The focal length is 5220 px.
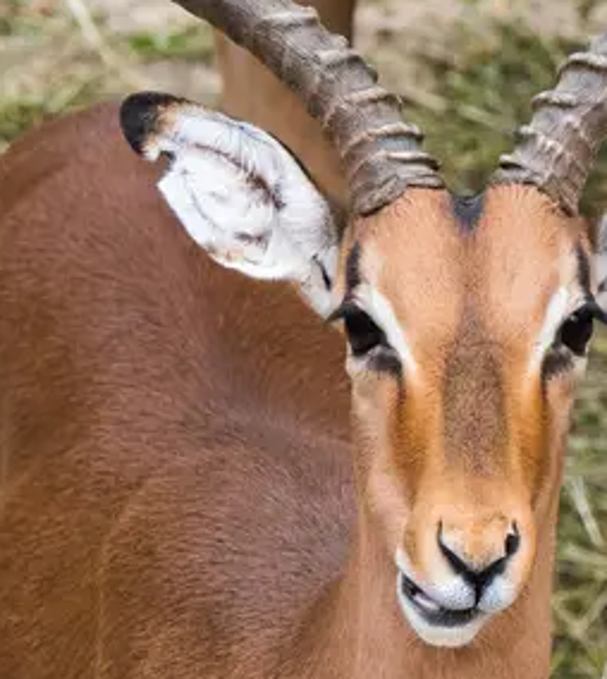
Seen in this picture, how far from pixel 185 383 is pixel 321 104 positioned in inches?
61.0

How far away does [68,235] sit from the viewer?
8.05 meters

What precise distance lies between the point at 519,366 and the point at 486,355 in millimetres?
56

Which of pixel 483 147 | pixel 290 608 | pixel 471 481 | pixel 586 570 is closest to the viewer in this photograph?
pixel 471 481

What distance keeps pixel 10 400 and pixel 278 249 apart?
1.63 meters

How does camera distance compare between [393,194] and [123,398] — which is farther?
[123,398]

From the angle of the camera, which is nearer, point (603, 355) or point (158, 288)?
point (158, 288)

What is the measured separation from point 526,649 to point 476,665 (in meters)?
0.11

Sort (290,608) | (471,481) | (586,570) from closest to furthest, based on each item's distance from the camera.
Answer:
1. (471,481)
2. (290,608)
3. (586,570)

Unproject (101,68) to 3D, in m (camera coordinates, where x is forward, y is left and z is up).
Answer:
(14.15, 0.55, 0.74)

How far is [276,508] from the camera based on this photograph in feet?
23.6

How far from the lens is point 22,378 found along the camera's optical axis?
790 centimetres

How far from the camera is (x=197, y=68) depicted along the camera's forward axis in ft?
46.2

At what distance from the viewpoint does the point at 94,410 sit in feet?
25.1

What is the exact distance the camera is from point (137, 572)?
7197 millimetres

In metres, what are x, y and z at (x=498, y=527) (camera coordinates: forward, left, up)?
(5.54, -0.21, -0.20)

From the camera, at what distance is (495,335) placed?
5.76 meters

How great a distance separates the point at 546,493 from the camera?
19.5 feet

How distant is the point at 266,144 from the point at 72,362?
1569 mm

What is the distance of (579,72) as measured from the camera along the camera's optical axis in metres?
6.19

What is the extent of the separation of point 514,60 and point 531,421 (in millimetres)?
8512

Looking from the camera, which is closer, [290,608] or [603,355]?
[290,608]

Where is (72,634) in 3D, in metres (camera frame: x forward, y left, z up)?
(7.53, 0.33, -0.42)
